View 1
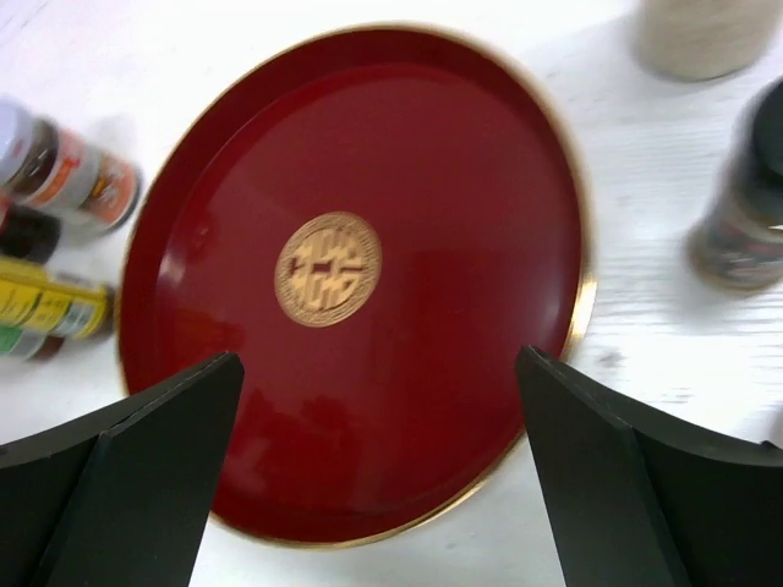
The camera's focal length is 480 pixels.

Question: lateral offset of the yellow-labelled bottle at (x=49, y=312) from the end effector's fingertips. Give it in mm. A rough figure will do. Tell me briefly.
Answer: Probably 222 millimeters left.

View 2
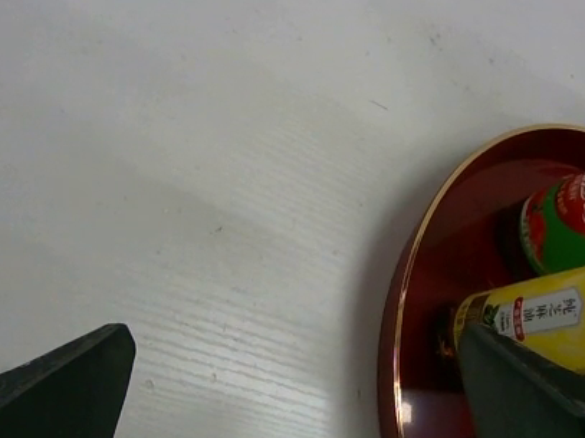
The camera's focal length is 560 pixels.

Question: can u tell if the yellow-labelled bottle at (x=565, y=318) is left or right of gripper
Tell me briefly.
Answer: Right.

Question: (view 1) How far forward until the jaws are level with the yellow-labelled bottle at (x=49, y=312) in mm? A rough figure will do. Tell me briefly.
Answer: Around 116 millimeters to go.

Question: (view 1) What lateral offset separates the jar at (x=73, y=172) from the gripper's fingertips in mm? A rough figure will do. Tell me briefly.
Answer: 219 millimeters left, approximately.

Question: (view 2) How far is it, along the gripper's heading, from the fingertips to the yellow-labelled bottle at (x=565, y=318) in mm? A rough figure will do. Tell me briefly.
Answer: About 34 millimeters.

